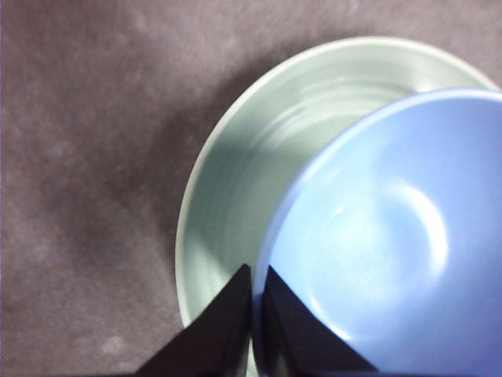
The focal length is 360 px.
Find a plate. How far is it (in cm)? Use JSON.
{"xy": [235, 166], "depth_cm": 16.4}
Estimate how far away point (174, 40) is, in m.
0.17
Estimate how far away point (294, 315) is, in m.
0.09
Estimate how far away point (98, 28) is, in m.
0.17
